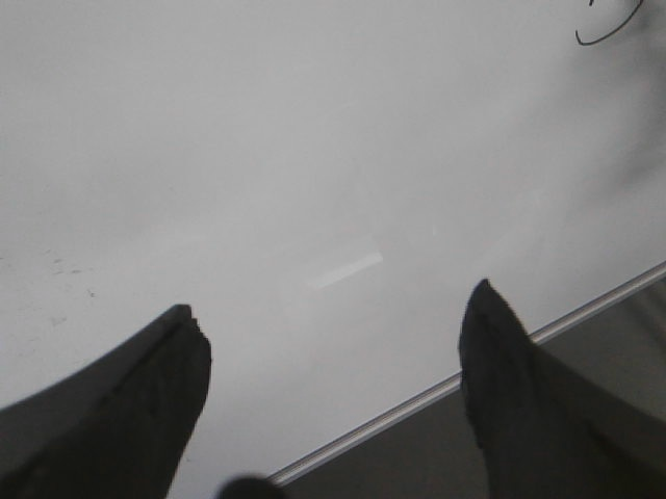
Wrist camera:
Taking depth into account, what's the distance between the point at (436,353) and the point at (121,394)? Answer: Best guess: 387 millimetres.
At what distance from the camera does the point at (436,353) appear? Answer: Around 437 millimetres.
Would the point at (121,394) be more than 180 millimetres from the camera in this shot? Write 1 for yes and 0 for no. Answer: 0
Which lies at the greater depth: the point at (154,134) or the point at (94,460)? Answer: The more distant is the point at (154,134).
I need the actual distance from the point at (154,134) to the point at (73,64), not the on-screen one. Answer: It comes to 51 millimetres.
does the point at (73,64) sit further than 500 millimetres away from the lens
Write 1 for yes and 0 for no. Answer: 0
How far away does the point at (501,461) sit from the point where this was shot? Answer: Depth: 98 millimetres.
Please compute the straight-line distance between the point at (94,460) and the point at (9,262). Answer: My estimate is 260 millimetres.
